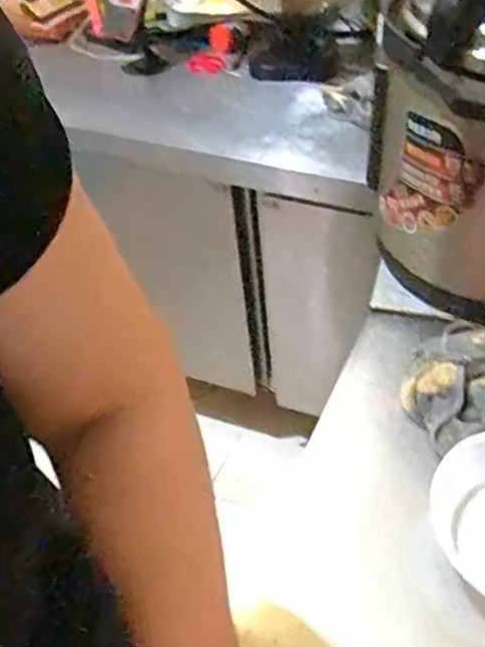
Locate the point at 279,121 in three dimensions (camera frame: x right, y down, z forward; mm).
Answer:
(68, -351, 1095)

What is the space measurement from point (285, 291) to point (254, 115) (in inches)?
12.96

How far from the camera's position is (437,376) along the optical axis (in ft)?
1.993

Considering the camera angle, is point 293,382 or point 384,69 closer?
point 384,69

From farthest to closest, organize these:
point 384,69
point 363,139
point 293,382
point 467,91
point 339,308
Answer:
point 293,382 > point 339,308 > point 363,139 > point 384,69 > point 467,91

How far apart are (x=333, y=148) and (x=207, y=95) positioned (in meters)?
0.268

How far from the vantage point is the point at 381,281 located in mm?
773

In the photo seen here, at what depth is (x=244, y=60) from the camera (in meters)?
1.252

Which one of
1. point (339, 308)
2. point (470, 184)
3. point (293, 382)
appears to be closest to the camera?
point (470, 184)

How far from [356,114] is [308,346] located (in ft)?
1.527

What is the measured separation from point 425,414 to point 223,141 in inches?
25.48

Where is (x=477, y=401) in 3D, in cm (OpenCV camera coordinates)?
(24.1, 8.0, 59.7)

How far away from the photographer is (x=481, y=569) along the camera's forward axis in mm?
458

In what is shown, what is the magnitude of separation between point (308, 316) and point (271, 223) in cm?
23.3

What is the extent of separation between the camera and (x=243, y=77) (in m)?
1.222

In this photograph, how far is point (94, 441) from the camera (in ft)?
1.119

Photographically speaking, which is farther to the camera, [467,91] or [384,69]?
[384,69]

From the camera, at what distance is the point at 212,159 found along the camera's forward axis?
1.065 meters

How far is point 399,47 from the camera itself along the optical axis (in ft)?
1.992

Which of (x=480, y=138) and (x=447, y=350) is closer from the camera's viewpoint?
(x=480, y=138)

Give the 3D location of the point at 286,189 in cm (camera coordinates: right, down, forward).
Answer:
(7.4, -21.5, 100.2)

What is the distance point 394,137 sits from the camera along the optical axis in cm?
65.9

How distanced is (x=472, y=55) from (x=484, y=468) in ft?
1.221
